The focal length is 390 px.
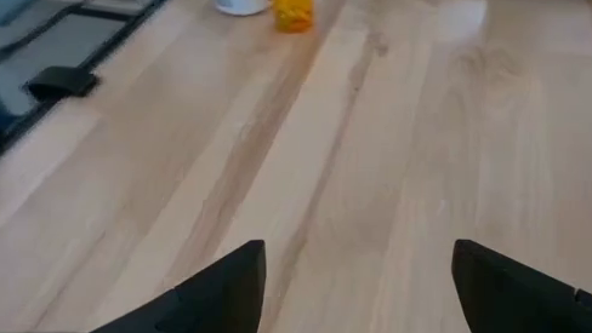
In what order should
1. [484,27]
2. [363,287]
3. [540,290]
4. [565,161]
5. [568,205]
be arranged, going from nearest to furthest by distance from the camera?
1. [540,290]
2. [363,287]
3. [568,205]
4. [565,161]
5. [484,27]

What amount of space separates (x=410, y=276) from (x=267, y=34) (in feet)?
0.859

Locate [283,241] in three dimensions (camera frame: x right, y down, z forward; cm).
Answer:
(-0.7, 4.4, 22.7)

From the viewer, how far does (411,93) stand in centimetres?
30.2

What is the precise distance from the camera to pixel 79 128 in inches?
12.02

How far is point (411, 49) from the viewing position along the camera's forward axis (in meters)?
0.342

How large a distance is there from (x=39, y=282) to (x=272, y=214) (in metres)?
0.134

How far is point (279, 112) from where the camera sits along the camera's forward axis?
300 mm

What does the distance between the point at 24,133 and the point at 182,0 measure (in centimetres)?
21.0

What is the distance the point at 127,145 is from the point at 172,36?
142mm

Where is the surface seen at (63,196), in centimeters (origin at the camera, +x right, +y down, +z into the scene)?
(-15.0, 2.0, 26.3)

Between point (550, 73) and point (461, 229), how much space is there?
179mm

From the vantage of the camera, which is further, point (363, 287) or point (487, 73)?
point (487, 73)

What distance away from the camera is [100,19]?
2.194 m

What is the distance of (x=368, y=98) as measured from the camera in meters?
0.303

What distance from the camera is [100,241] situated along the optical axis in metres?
0.237

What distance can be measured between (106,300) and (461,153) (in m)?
0.233

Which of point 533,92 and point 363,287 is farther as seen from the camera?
point 533,92

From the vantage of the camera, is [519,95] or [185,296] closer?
[185,296]

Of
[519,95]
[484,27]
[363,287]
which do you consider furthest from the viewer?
[484,27]

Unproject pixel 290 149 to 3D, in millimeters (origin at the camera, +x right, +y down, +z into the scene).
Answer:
(-3, -11, 273)

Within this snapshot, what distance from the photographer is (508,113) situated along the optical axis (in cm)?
28.1

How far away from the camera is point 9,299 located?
0.217 m
